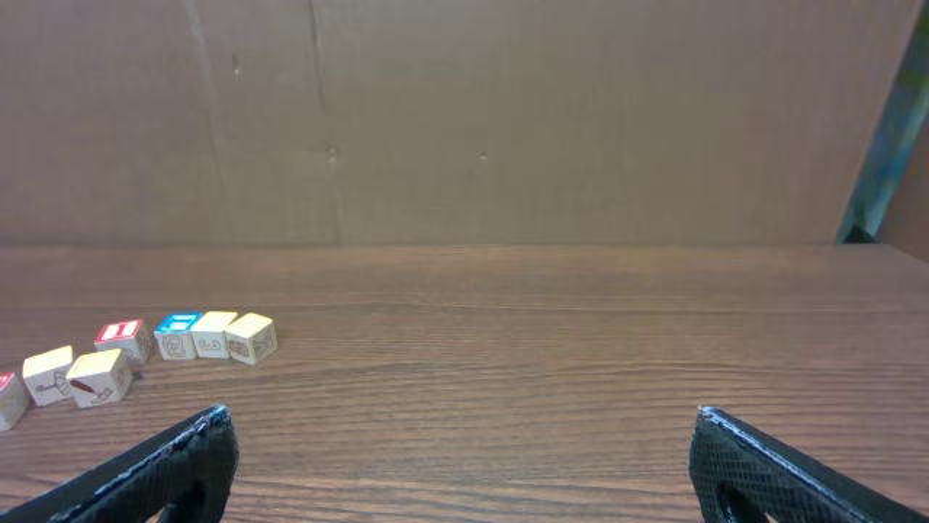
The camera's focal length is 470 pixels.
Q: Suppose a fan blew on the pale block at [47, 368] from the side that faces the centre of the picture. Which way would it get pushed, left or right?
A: Left
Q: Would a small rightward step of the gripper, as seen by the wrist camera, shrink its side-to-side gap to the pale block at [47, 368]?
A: No
